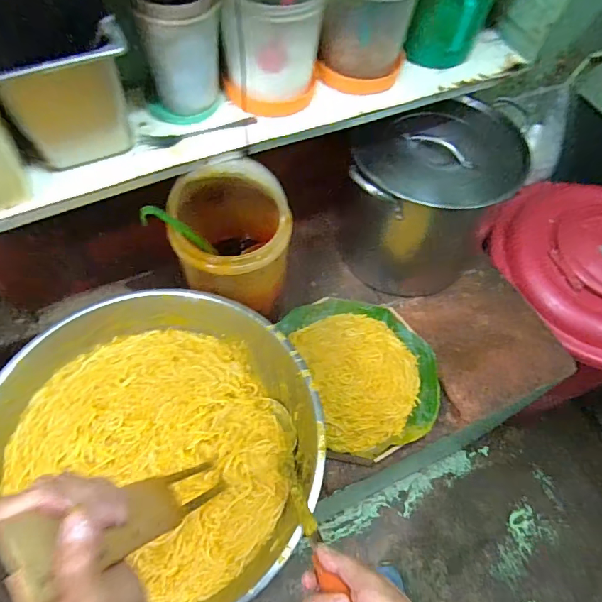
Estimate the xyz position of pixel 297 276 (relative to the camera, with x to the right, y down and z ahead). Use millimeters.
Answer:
(-8, -45, 918)

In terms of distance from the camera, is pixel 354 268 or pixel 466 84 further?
pixel 354 268

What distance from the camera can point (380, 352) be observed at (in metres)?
0.781

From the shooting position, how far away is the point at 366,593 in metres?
0.340

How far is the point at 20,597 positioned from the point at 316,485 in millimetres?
361

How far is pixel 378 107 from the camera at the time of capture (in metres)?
0.704

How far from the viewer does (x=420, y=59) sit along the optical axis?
72.1cm

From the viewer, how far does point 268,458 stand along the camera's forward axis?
0.588 metres

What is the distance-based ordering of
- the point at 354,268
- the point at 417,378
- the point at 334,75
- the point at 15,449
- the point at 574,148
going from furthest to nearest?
the point at 574,148
the point at 354,268
the point at 417,378
the point at 334,75
the point at 15,449

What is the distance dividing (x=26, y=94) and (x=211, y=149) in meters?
0.219

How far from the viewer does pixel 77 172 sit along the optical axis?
1.907 ft

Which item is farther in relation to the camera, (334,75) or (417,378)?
(417,378)

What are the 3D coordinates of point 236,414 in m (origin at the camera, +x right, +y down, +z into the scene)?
(-0.096, 0.173, 0.627)

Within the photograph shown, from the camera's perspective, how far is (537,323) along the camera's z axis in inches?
35.24

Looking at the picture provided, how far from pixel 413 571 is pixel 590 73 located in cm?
135.9

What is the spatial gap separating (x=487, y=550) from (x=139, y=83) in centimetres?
139.7

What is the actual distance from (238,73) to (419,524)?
1.224 metres

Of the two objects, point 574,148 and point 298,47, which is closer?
point 298,47

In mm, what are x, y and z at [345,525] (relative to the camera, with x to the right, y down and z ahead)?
(132, 670, 1213)

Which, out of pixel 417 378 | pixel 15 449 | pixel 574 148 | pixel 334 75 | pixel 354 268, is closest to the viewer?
pixel 15 449

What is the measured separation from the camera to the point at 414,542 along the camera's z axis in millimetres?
1197

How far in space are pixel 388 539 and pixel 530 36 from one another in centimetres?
120.8

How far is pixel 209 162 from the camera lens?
2.084 ft
